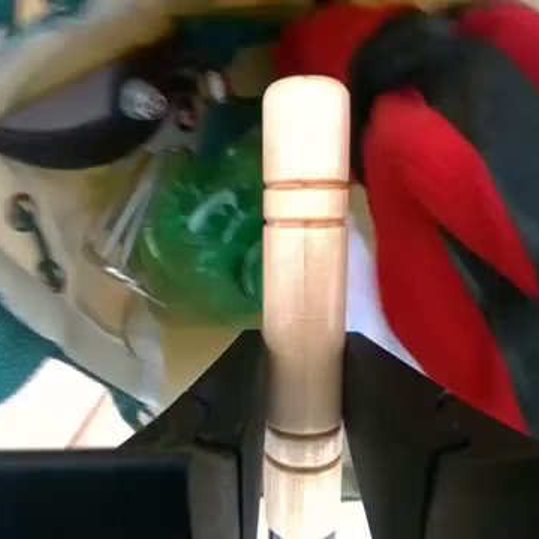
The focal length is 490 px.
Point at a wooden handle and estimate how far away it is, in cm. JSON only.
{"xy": [307, 99], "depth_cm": 8.6}
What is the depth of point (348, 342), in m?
0.10
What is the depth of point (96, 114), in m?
0.14
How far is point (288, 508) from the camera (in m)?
0.10
